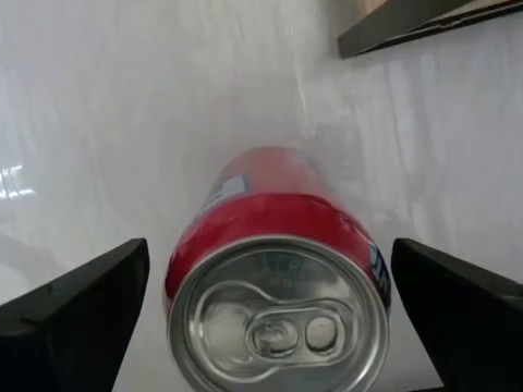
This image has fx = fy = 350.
the red canned beverage near (277,284) from gripper fingertips - 23 mm
